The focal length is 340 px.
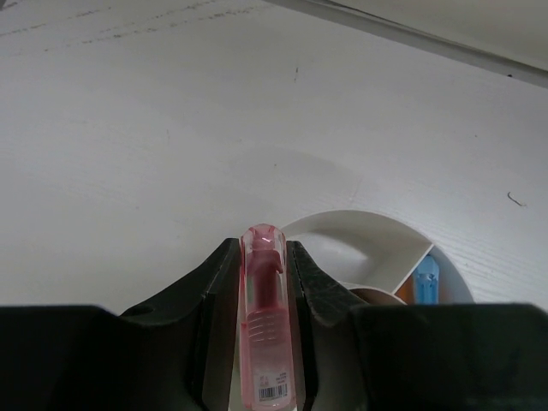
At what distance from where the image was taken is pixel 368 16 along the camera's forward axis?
1.115 feet

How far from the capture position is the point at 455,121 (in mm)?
309

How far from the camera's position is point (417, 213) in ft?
0.955

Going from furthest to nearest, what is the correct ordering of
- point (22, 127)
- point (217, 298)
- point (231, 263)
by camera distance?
point (22, 127)
point (231, 263)
point (217, 298)

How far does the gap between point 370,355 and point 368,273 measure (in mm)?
253

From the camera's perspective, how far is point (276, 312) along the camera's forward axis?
0.485ft

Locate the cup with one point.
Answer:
[377,229]

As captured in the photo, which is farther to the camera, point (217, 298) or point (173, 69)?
point (173, 69)

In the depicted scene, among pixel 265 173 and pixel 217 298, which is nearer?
pixel 217 298

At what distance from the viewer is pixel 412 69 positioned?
319 mm

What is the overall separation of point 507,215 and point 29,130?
0.435 m

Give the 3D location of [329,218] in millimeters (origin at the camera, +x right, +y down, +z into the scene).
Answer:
(32, 5, 202)

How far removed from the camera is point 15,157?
296 mm

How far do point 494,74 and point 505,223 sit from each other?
147 millimetres

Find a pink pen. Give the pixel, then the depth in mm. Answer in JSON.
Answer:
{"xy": [264, 335], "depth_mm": 145}

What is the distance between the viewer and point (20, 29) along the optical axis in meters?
0.321

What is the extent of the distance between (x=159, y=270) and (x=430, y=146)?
262 mm

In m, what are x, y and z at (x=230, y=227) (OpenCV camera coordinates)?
(-0.039, 0.014, 0.286)

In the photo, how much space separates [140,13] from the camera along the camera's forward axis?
32.6 centimetres
